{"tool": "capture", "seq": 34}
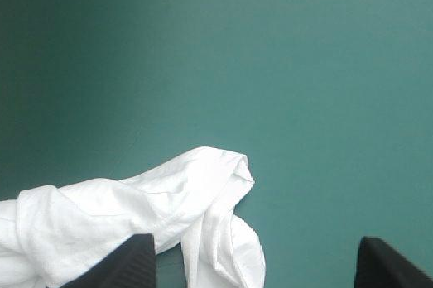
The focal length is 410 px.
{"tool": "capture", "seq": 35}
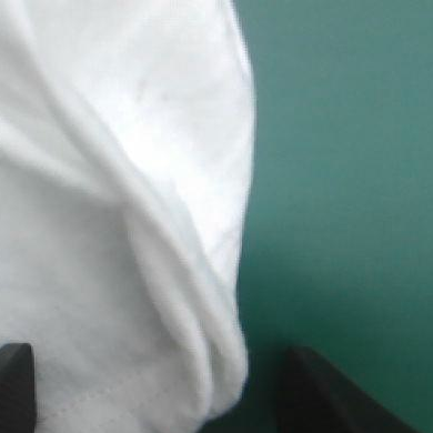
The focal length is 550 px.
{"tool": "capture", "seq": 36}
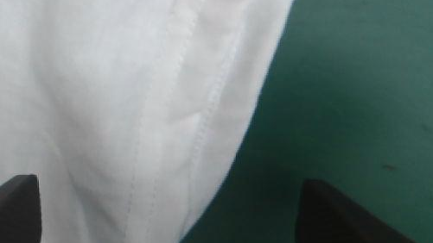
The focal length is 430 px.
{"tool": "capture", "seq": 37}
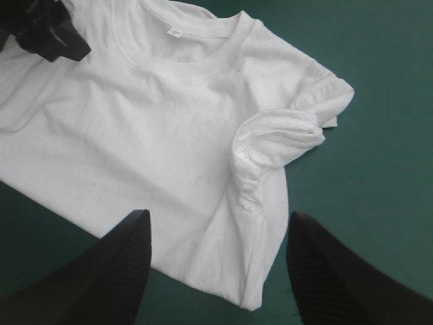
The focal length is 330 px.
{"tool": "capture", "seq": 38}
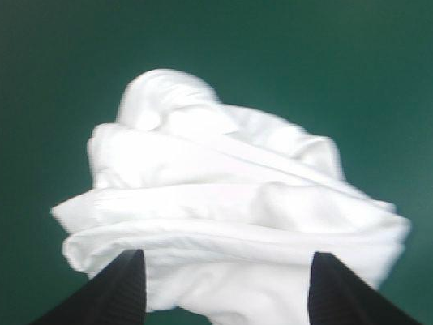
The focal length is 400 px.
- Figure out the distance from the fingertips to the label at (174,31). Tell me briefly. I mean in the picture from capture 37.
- 33.9 cm, roughly.
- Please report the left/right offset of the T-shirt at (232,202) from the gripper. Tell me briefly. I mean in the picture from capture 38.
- For the T-shirt at (232,202): 0.5 cm right.
